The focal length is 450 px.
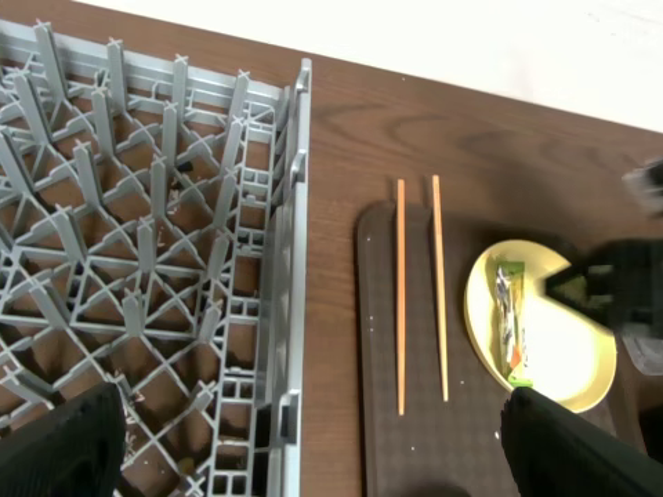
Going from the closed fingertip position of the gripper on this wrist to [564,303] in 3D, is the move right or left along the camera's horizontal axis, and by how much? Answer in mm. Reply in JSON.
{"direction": "right", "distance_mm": 184}

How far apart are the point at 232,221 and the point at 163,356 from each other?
0.137 m

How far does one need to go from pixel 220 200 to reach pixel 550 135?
1.681ft

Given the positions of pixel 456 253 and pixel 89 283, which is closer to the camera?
pixel 89 283

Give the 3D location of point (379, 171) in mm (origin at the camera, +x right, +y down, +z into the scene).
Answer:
(54, -87, 515)

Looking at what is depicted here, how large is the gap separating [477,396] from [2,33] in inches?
21.88

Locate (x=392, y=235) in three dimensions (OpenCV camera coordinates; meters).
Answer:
(0.065, -0.014, 0.480)

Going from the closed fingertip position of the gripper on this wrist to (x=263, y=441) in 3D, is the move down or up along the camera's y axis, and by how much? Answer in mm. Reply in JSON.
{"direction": "down", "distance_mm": 112}

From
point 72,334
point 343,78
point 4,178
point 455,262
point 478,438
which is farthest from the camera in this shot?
point 343,78

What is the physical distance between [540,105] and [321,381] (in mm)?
542

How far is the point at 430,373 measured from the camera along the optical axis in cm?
42.6

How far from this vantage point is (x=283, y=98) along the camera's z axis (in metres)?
0.451

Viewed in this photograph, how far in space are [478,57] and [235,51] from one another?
0.312 m

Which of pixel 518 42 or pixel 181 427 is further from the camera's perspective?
pixel 518 42

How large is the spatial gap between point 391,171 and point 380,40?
0.172 m

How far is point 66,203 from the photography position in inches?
14.69

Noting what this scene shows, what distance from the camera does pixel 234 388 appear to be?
1.149 ft

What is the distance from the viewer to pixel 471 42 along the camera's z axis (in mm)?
567

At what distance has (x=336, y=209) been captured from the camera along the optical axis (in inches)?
18.54

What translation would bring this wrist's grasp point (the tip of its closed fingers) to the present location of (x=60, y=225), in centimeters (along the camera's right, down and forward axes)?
(-17.9, -4.9, 20.0)

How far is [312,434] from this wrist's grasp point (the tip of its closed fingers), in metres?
0.297

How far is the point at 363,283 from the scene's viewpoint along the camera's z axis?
0.439m

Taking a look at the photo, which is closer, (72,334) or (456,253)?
(72,334)

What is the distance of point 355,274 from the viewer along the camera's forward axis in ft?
1.458

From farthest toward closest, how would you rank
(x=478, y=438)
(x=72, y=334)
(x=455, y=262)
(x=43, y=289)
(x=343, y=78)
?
(x=343, y=78)
(x=455, y=262)
(x=478, y=438)
(x=72, y=334)
(x=43, y=289)

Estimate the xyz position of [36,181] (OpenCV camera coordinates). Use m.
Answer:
(-0.250, -0.057, 0.369)

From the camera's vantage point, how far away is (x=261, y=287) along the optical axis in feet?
1.261
